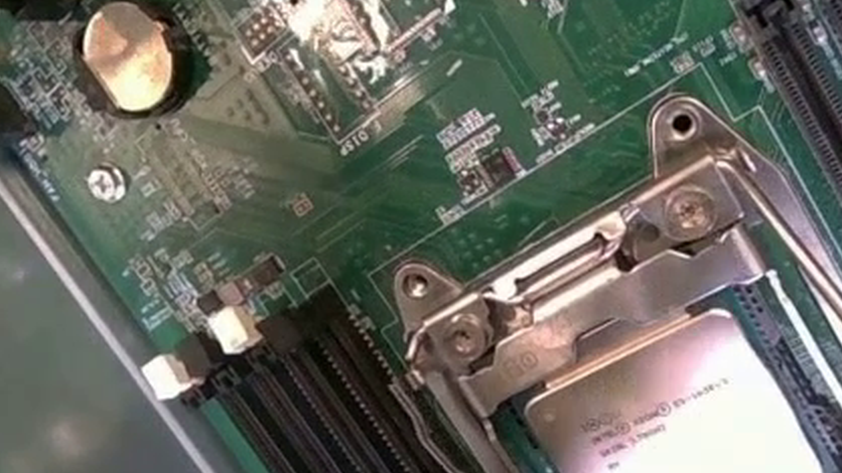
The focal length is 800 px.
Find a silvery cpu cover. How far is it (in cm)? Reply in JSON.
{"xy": [595, 280], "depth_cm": 13.6}
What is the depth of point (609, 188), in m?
0.137
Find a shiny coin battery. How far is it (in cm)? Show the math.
Position in the image: (131, 55)
Opposite edges: (99, 8), (165, 102)
Span in the image = sqrt((165 - 99)^2 + (102 - 8)^2) = 115 px
Real span: about 2.1 cm
Depth = focal length * real span / span in the image = 800 * 2.1 / 115 = 14.6 cm
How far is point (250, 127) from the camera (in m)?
0.152
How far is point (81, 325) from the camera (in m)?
0.167
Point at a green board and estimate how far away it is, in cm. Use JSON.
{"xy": [405, 117], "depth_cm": 14.2}
